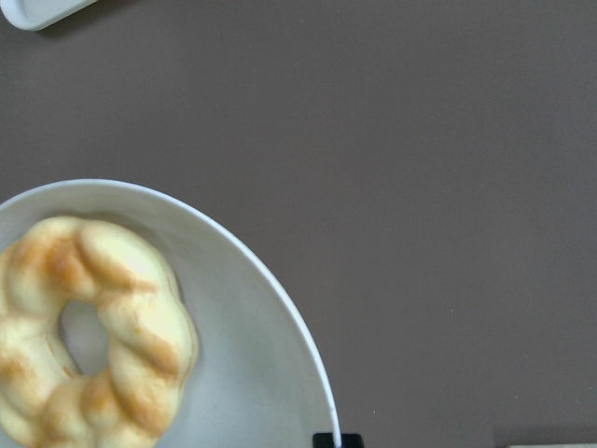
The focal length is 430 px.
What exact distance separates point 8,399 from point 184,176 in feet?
0.639

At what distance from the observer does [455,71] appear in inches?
10.89

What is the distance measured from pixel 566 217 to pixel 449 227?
0.224 ft

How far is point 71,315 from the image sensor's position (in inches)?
7.82

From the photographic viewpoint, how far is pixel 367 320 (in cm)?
30.4

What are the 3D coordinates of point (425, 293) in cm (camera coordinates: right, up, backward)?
(8.5, -4.8, -29.1)

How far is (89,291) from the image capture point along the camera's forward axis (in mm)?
181

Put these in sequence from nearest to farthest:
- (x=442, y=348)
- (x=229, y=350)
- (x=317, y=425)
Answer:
(x=317, y=425) → (x=229, y=350) → (x=442, y=348)

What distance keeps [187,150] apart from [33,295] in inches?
7.07

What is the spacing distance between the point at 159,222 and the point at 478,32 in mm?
227

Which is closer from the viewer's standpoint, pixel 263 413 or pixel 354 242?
pixel 263 413

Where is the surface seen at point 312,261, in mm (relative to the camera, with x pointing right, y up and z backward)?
(10, -29, -313)

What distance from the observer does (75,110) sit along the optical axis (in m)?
0.369

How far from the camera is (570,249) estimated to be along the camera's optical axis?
0.263 metres

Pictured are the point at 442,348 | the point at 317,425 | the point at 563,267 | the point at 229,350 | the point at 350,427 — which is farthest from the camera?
the point at 350,427

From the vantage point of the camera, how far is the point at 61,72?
1.217ft

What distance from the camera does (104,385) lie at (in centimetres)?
17.9

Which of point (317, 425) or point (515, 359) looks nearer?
point (317, 425)

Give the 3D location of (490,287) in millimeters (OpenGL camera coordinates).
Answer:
(123, -42, -278)

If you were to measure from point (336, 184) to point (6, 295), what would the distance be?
20.2 cm

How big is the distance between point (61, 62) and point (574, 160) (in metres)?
0.400

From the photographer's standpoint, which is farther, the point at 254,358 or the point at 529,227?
the point at 529,227

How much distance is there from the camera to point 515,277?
0.273 metres
